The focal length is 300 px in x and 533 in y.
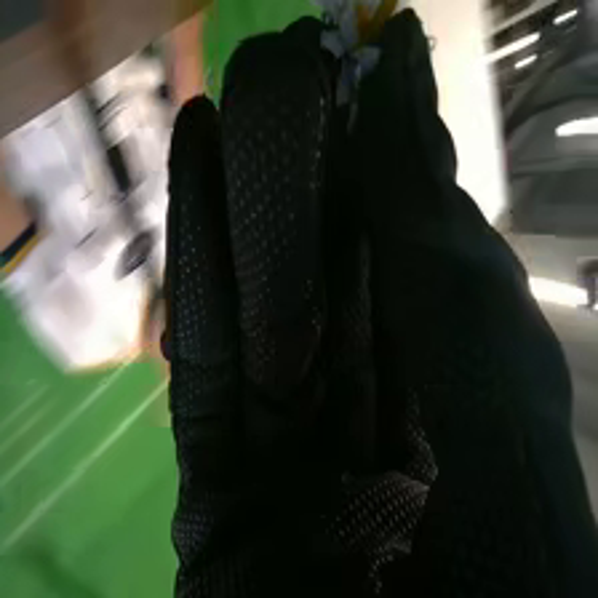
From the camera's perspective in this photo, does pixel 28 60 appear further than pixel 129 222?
No

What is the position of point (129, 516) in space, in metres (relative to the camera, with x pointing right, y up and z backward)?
(-0.700, -0.502, -1.214)

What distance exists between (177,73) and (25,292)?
42.4cm

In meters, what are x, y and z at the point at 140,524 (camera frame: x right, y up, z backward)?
(-0.668, -0.529, -1.235)

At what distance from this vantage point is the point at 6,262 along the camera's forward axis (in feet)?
2.065

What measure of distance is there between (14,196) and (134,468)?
2.527 feet

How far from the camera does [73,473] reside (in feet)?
3.619

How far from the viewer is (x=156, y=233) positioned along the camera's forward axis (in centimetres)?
72.5

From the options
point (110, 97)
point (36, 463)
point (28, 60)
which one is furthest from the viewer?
point (36, 463)

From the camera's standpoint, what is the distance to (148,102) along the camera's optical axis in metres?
0.666

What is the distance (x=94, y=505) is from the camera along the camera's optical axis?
3.772 feet

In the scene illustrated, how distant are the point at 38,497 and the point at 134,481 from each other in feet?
0.976

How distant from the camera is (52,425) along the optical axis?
3.456ft

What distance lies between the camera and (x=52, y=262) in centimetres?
66.2

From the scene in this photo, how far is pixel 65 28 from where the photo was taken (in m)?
0.211

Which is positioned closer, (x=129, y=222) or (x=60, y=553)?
(x=129, y=222)

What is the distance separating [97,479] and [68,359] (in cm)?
58.4
